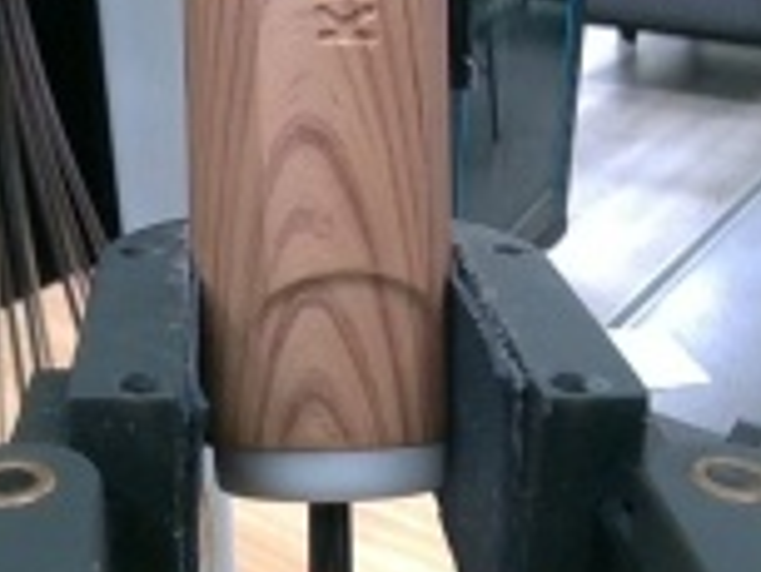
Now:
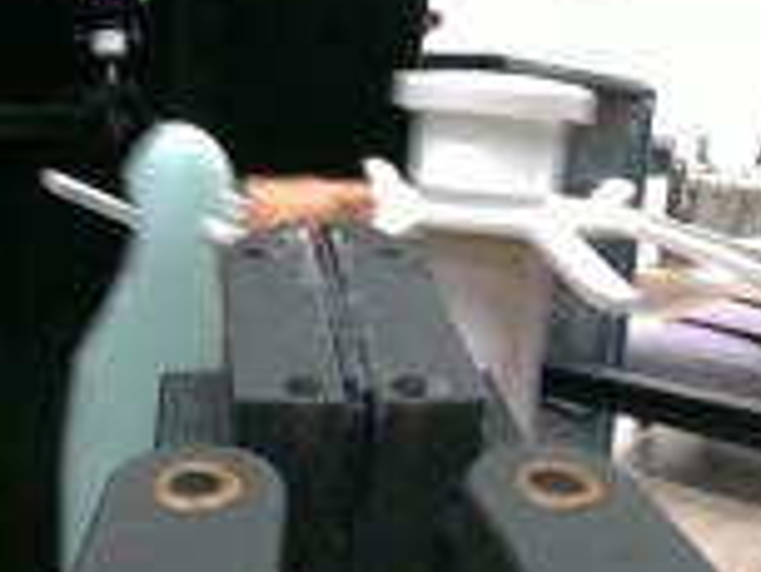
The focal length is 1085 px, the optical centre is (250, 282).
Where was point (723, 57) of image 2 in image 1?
out of view
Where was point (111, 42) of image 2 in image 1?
out of view
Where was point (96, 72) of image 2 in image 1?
out of view
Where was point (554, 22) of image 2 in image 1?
out of view
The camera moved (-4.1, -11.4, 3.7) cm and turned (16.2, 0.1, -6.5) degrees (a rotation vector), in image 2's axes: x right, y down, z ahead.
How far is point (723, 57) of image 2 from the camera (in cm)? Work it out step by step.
Match in image 1: out of view, so can't triangulate
Depth ≈ 472.3 cm
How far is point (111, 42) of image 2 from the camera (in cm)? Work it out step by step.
Match in image 1: out of view, so can't triangulate
Depth ≈ 135.0 cm
